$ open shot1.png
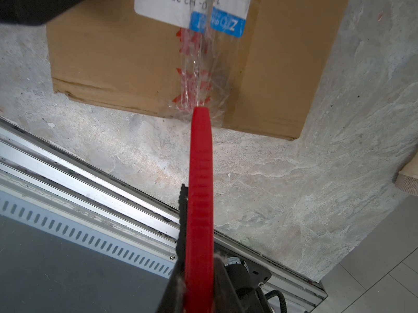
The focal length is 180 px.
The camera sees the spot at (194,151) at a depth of 6.9 centimetres.
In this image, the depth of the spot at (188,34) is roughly 13.0 centimetres.
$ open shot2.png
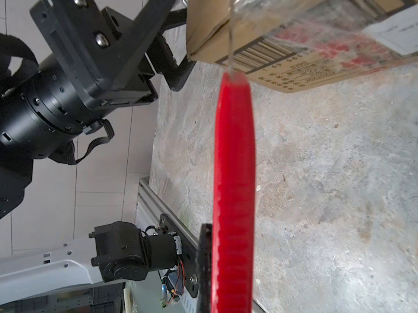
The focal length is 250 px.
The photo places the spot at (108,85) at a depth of 16.1 centimetres.
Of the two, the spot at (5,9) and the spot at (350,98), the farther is the spot at (5,9).
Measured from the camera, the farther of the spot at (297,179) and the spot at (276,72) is the spot at (297,179).
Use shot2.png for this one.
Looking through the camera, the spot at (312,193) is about 24.4 centimetres away.
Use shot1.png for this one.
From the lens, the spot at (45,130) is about 23.2 centimetres away.
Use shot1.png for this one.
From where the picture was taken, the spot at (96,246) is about 29.2 centimetres away.
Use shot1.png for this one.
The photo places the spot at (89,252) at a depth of 29.2 centimetres.
